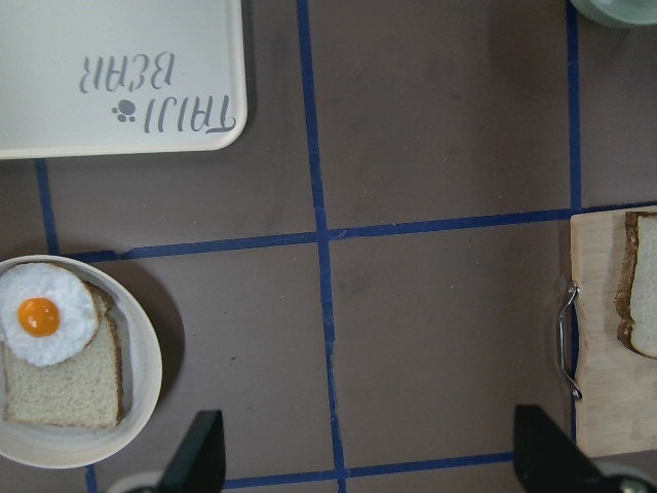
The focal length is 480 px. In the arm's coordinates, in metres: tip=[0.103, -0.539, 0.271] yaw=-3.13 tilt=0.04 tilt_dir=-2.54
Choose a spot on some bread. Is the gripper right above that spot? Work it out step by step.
Bread: at (638, 287)
Spot straight below the gripper: (332, 281)
Gap right in the image ~ 0.275 m
Gap up in the image ~ -0.008 m
Image right, in the arm's axes = (cos(yaw), sin(yaw)) = (cos(-3.13), sin(-3.13)) = (-1.000, -0.012)
Image up, in the arm's axes = (-sin(yaw), cos(yaw)) = (0.012, -1.000)
Move = gap right * image right + gap up * image up = 0.275 * (-1.000, -0.012) + (-0.008) * (0.012, -1.000) = (-0.275, 0.005) m
New position = tip + move = (0.103, -0.539) + (-0.275, 0.005) = (-0.172, -0.534) m
Length of the move = sqrt((-0.275)**2 + 0.005**2) = 0.275 m
Lined up (within 0.02 m)? 0.275 >= 0.02, so no
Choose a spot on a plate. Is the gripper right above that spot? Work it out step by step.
Plate: at (53, 447)
Spot straight below the gripper: (332, 281)
Gap right in the image ~ -0.269 m
Gap up in the image ~ -0.153 m
Image right, in the arm's axes = (cos(yaw), sin(yaw)) = (cos(-3.13), sin(-3.13)) = (-1.000, -0.012)
Image up, in the arm's axes = (-sin(yaw), cos(yaw)) = (0.012, -1.000)
Move = gap right * image right + gap up * image up = -0.269 * (-1.000, -0.012) + (-0.153) * (0.012, -1.000) = (0.267, 0.156) m
New position = tip + move = (0.103, -0.539) + (0.267, 0.156) = (0.370, -0.383) m
Length of the move = sqrt(0.267**2 + 0.156**2) = 0.309 m
Lined up (within 0.02 m)? 0.309 >= 0.02, so no
